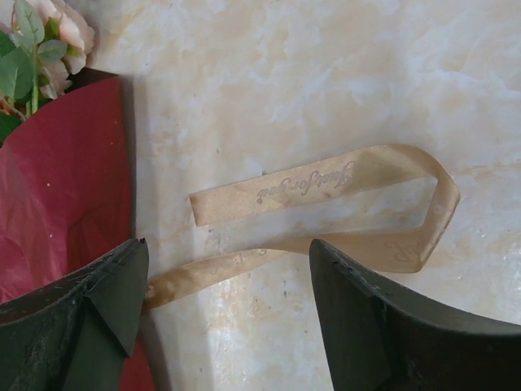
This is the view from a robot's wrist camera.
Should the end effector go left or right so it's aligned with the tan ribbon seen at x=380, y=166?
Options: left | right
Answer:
right
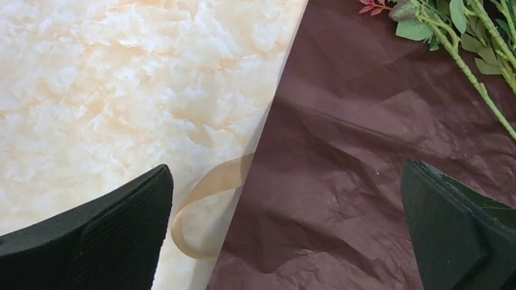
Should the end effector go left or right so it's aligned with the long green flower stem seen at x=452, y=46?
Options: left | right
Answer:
right
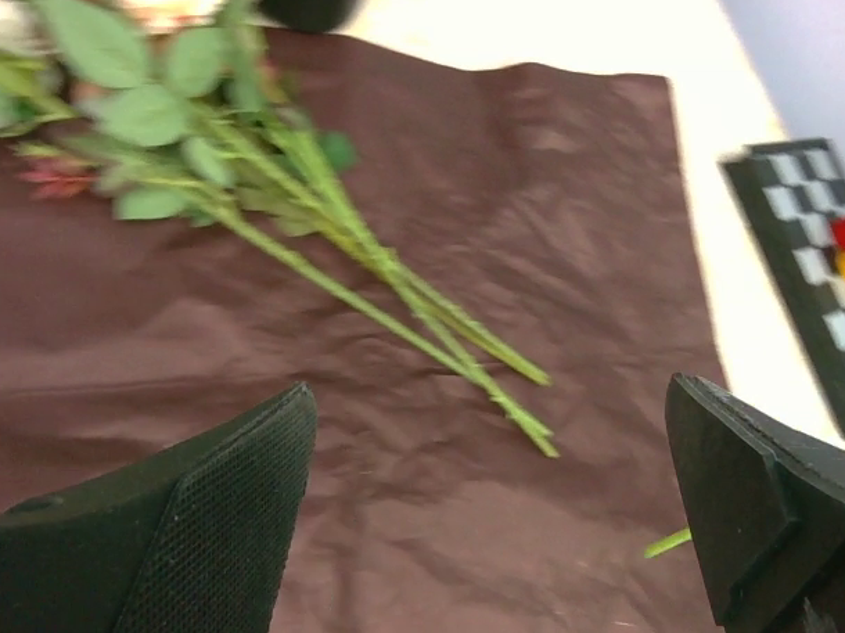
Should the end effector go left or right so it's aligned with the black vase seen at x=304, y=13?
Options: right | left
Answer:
left
